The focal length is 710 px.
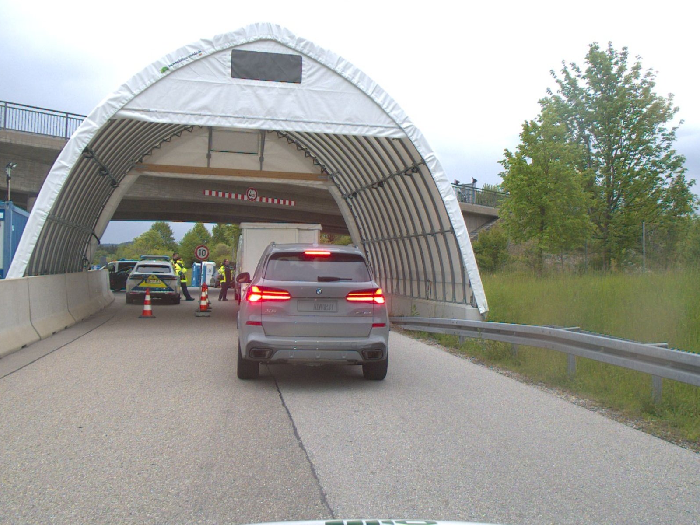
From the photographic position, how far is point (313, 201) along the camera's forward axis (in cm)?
4190

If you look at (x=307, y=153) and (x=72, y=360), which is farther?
(x=307, y=153)

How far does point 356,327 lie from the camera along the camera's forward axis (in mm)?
8589

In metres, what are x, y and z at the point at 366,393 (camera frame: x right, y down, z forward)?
(0.20, 1.48, 8.37)

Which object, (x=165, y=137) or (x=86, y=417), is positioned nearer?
(x=86, y=417)

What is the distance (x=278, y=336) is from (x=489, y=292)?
1149 cm

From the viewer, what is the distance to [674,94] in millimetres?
31237

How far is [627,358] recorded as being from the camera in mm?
8178

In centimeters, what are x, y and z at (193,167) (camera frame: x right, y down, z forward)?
(-561, -324, 2529)

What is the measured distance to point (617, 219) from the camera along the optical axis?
3084cm

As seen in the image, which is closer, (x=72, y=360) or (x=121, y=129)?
(x=72, y=360)

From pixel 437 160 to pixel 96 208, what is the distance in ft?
39.8

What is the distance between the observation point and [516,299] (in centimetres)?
1725

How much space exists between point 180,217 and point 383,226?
2681 cm

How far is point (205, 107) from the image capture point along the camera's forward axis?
15641mm

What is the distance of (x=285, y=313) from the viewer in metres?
8.51

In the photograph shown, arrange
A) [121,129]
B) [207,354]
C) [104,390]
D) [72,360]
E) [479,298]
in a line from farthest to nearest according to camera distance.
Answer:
[121,129] > [479,298] > [207,354] > [72,360] > [104,390]

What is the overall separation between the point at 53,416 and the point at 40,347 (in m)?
5.94

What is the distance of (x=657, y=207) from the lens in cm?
3206

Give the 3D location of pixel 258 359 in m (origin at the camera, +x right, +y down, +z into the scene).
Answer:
(-1.11, 1.13, 8.59)

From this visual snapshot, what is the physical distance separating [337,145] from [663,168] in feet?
53.8

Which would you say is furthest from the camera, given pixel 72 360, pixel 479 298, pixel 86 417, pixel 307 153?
pixel 307 153

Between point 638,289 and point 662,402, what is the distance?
7.10 meters
